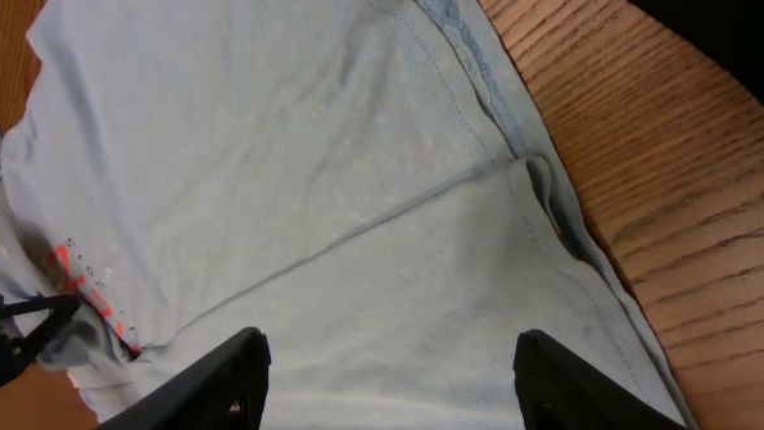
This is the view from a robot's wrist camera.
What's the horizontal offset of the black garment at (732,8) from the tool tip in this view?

right: 0.09m

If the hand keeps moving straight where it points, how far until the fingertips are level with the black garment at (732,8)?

0.05m

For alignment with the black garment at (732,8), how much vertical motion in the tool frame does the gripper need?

up: 0.07m

